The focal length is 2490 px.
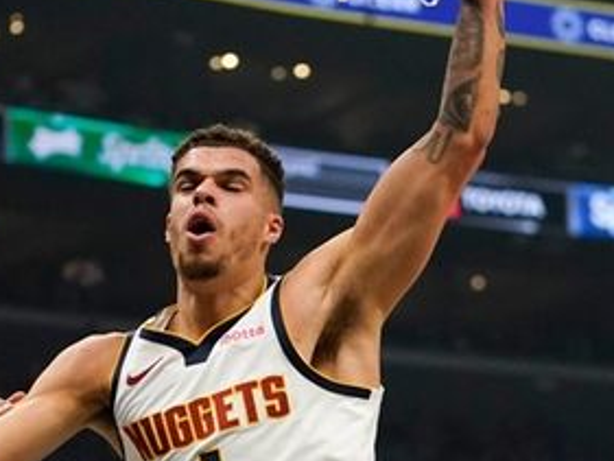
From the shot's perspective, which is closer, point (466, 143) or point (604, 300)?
point (466, 143)

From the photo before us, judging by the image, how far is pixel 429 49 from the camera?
37508 millimetres

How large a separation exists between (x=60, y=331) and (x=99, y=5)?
16.9ft

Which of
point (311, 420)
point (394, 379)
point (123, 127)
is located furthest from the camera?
point (394, 379)

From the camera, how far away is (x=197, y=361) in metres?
5.17

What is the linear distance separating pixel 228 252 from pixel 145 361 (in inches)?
11.6

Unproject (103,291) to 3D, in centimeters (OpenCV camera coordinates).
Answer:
(-319, 96, 3898)

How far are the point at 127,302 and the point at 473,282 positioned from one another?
648cm

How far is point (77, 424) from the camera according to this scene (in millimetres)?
5312

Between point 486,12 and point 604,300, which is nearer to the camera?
point 486,12

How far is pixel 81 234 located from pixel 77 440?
28.7 ft

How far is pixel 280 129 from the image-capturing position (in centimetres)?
4014

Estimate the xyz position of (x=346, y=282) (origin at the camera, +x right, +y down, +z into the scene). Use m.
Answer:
(0.08, 0.11, 5.07)

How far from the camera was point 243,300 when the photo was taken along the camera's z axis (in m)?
5.27

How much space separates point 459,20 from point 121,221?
3326 centimetres

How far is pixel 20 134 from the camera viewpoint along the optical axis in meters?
32.9

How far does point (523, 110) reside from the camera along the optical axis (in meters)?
40.6

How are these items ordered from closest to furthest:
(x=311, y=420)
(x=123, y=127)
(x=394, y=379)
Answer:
(x=311, y=420) < (x=123, y=127) < (x=394, y=379)

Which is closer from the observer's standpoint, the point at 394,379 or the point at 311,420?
the point at 311,420

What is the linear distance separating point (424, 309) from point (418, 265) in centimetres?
3750

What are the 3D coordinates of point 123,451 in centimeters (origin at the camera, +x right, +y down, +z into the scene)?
(-39, 48, 535)

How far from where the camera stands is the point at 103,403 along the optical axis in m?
5.34

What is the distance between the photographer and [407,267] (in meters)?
5.06
